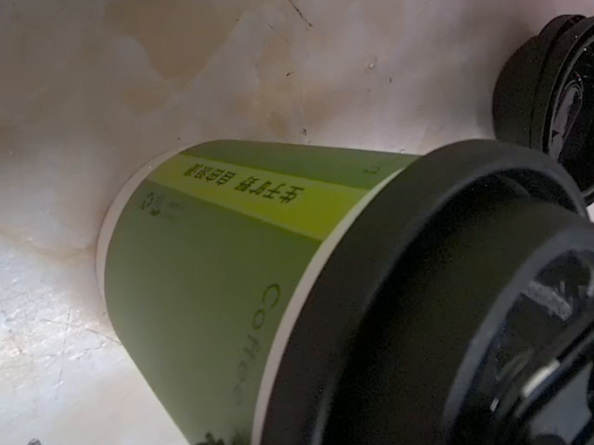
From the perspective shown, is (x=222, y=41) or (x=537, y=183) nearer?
(x=537, y=183)

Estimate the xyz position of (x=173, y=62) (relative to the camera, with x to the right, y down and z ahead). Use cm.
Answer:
(-3.5, -4.5, 17.4)

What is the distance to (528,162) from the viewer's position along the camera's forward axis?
10.3 centimetres

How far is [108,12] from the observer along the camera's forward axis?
159 mm

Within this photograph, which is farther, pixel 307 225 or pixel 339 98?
pixel 339 98

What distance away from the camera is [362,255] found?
0.091m

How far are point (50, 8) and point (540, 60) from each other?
0.653 ft

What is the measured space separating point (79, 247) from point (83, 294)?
0.013 meters

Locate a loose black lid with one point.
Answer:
[567, 106]

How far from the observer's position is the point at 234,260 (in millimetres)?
115

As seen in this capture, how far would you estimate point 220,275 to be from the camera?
117 mm

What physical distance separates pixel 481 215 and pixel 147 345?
0.084m

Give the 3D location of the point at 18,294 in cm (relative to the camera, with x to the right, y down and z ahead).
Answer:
(-7.0, 1.6, 16.5)

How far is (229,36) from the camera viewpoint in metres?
0.182

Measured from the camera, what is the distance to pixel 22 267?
0.537 ft

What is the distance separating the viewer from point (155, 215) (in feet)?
0.495

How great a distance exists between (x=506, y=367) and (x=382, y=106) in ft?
0.512

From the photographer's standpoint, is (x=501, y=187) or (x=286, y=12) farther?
(x=286, y=12)
